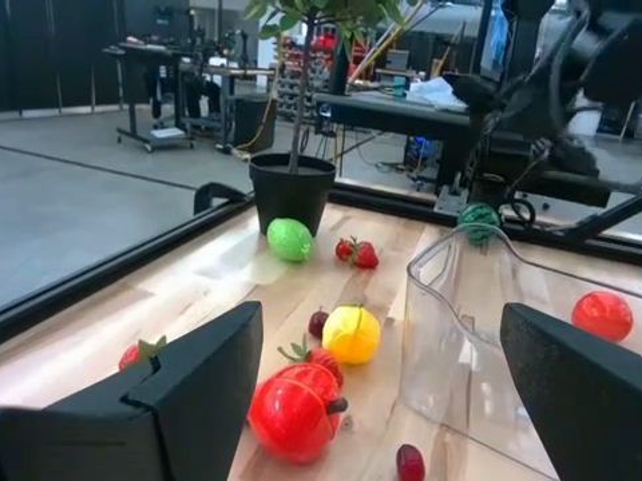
Operator: distance from camera to the yellow fruit (inches)? Just the number.
Robot: 14.3
Operator: Please work out how wide the yellow fruit is. In inches, please. Just the number.
Robot: 1.9
